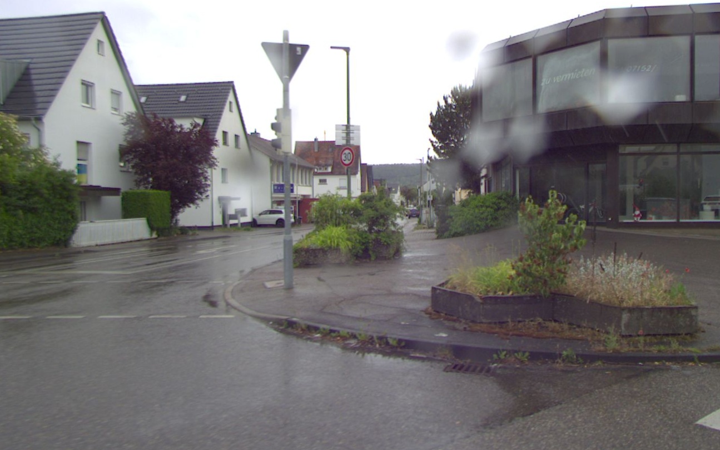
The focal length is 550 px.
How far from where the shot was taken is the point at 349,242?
13006mm

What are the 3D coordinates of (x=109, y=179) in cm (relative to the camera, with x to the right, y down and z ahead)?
(-1311, -228, 2958)

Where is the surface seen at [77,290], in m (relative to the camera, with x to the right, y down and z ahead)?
(-5.08, 1.13, 10.21)

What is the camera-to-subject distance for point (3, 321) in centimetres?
752

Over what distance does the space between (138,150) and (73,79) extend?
196 inches

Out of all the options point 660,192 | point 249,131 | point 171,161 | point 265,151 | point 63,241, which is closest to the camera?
point 63,241

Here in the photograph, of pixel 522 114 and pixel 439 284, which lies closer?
pixel 439 284

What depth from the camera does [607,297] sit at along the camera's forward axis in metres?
6.21

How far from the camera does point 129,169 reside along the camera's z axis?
31.4m

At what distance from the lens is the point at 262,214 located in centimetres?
5066

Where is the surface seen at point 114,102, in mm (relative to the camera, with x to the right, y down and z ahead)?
(-13212, -6369, 30266)

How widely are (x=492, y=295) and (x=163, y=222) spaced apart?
2509cm

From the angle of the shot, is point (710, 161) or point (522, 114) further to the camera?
point (710, 161)

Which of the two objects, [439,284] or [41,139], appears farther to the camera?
[41,139]

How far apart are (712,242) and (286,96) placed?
13.5 meters

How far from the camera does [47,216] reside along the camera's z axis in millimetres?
20660

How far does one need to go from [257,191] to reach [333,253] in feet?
140

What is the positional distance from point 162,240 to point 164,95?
757 inches

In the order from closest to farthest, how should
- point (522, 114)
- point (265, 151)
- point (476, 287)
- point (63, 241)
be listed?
point (476, 287) < point (522, 114) < point (63, 241) < point (265, 151)

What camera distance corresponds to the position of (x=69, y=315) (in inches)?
312

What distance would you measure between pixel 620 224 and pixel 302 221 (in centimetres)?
1200

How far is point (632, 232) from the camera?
1763 cm

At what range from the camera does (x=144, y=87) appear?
4530 centimetres
